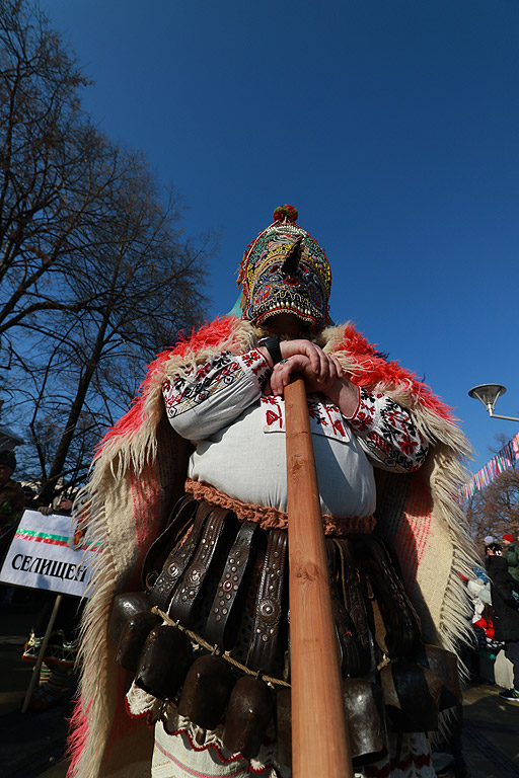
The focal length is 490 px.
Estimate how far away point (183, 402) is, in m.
1.145
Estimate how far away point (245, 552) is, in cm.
104.9
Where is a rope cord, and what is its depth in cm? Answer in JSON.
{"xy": [218, 651], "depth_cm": 99.1}
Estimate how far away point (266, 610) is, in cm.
99.6
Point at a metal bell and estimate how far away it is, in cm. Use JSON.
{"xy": [247, 716], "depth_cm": 89.3}
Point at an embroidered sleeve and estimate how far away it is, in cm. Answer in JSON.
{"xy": [214, 393], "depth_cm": 113.3}
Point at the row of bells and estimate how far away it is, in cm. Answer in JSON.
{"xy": [265, 702], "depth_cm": 91.7}
